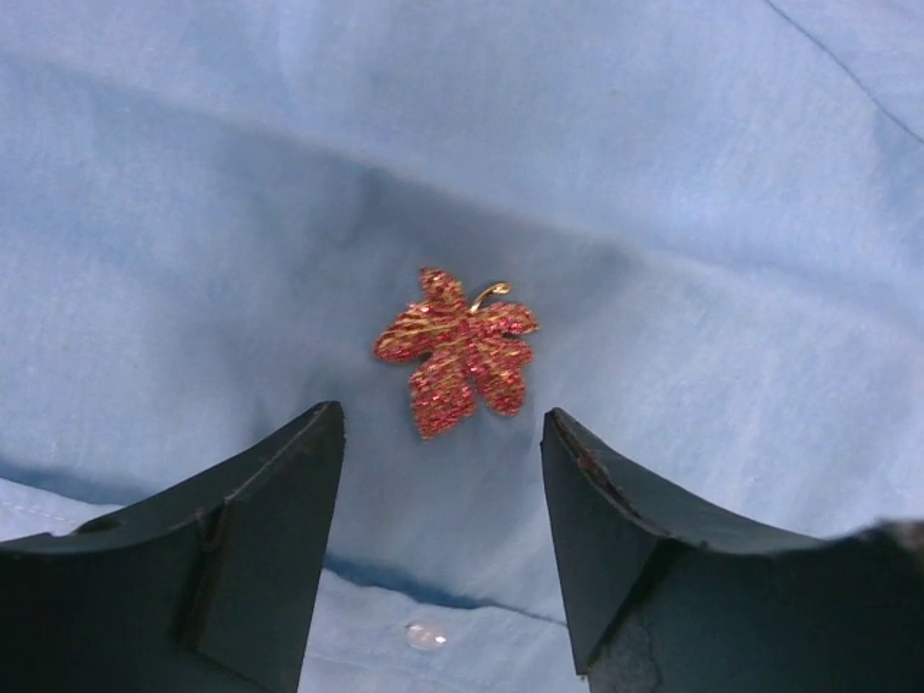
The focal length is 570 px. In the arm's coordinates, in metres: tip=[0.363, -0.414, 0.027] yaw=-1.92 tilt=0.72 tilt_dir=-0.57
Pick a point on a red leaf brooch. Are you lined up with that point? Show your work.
Red leaf brooch: at (477, 354)
Spot straight below the gripper: (438, 414)
Error right in the picture ≈ 0.010 m
Error up in the picture ≈ 0.016 m
Picture right, in the arm's axes = (cos(yaw), sin(yaw)) = (cos(-1.92), sin(-1.92)) = (-0.342, -0.940)
Picture up, in the arm's axes = (-sin(yaw), cos(yaw)) = (0.940, -0.342)
Move = error right · picture right + error up · picture up = 0.010 · (-0.342, -0.940) + 0.016 · (0.940, -0.342) = (0.012, -0.015) m
New position = tip + move = (0.363, -0.414) + (0.012, -0.015) = (0.375, -0.429) m
Distance to move = √(0.012² + (-0.015)²) = 0.019 m
Lined up (within 0.02 m)? 0.019 < 0.02, so yes
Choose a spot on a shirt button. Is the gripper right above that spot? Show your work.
Shirt button: at (425, 635)
Spot straight below the gripper: (438, 414)
Error right in the picture ≈ -0.003 m
Error up in the picture ≈ -0.069 m
Picture right, in the arm's axes = (cos(yaw), sin(yaw)) = (cos(-1.92), sin(-1.92)) = (-0.342, -0.940)
Picture up, in the arm's axes = (-sin(yaw), cos(yaw)) = (0.940, -0.342)
Move = error right · picture right + error up · picture up = -0.003 · (-0.342, -0.940) + (-0.069) · (0.940, -0.342) = (-0.064, 0.026) m
New position = tip + move = (0.363, -0.414) + (-0.064, 0.026) = (0.299, -0.388) m
Distance to move = √((-0.064)² + 0.026²) = 0.069 m
Lined up (within 0.02 m)? 0.069 ≥ 0.02, so no
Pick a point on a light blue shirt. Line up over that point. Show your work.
Light blue shirt: at (687, 176)
Spot straight below the gripper: (438, 414)
Error right in the picture ≈ 0.066 m
Error up in the picture ≈ 0.064 m
Picture right, in the arm's axes = (cos(yaw), sin(yaw)) = (cos(-1.92), sin(-1.92)) = (-0.342, -0.940)
Picture up, in the arm's axes = (-sin(yaw), cos(yaw)) = (0.940, -0.342)
Move = error right · picture right + error up · picture up = 0.066 · (-0.342, -0.940) + 0.064 · (0.940, -0.342) = (0.038, -0.084) m
New position = tip + move = (0.363, -0.414) + (0.038, -0.084) = (0.401, -0.498) m
Distance to move = √(0.038² + (-0.084)²) = 0.092 m
Lined up already (within 0.02 m)? 0.092 ≥ 0.02, so no
